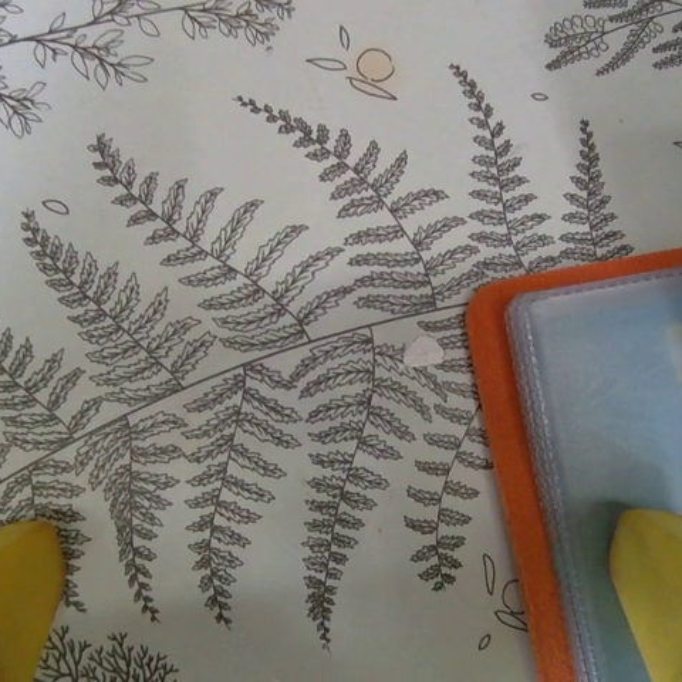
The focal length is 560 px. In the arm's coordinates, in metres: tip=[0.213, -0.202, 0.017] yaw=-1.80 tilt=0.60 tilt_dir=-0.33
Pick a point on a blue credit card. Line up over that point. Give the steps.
Blue credit card: at (648, 370)
Where the gripper would land: (334, 537)
Offset right in the picture ≈ 0.058 m
Offset up in the picture ≈ 0.029 m
Picture right, in the arm's axes = (cos(yaw), sin(yaw)) = (cos(-1.80), sin(-1.80)) = (-0.227, -0.974)
Picture up, in the arm's axes = (-sin(yaw), cos(yaw)) = (0.974, -0.227)
Move = offset right · picture right + offset up · picture up = 0.058 · (-0.227, -0.974) + 0.029 · (0.974, -0.227) = (0.015, -0.063) m
New position = tip + move = (0.213, -0.202) + (0.015, -0.063) = (0.228, -0.265) m
Distance to move = √(0.015² + (-0.063)²) = 0.065 m
Lined up to begin with (within 0.02 m)? 0.065 ≥ 0.02, so no
